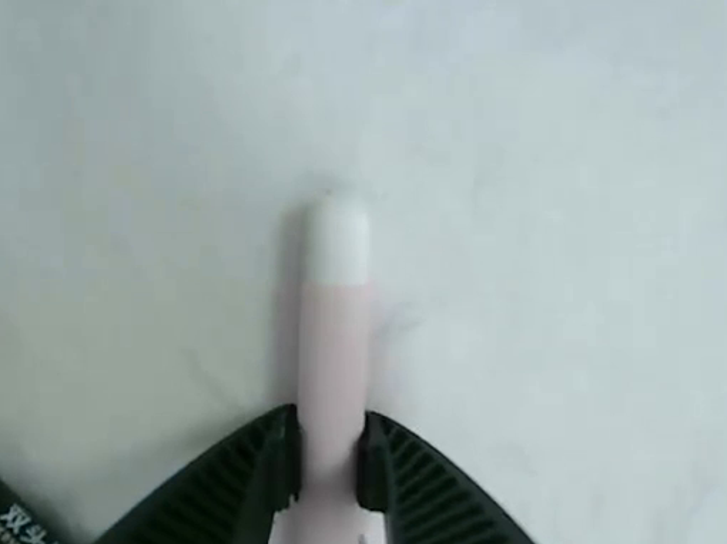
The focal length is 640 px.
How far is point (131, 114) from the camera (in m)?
0.111
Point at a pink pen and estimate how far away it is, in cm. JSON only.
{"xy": [334, 332], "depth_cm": 11.9}
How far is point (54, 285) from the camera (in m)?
0.117
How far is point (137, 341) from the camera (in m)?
0.120
